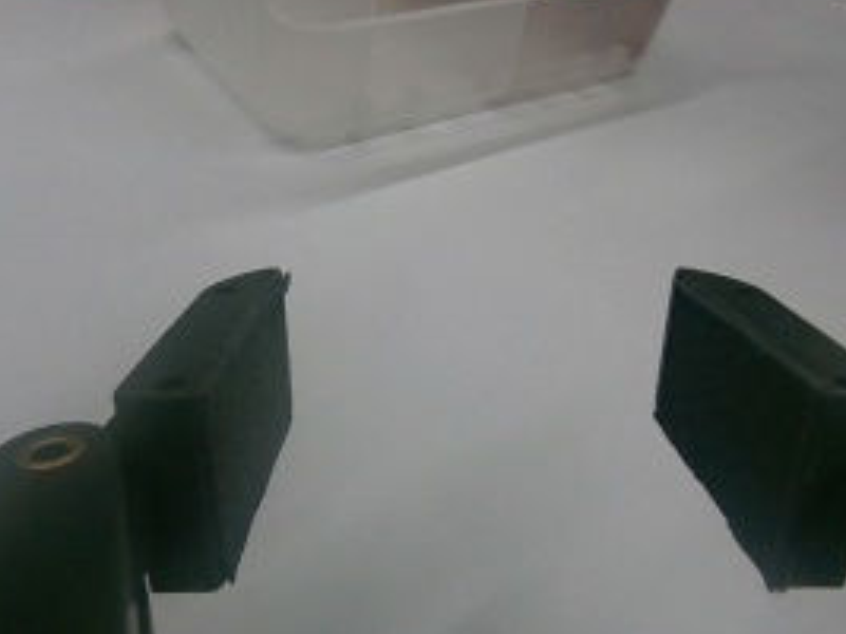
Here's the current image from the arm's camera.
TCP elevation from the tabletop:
76 mm
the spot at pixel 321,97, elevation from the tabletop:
24 mm
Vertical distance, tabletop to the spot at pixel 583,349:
0 mm
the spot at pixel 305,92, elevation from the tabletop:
26 mm
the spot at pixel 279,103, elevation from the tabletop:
19 mm
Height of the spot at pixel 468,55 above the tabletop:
35 mm
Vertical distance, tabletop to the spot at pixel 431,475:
0 mm
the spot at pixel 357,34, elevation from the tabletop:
48 mm
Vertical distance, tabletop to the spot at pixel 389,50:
42 mm
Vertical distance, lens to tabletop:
148 mm
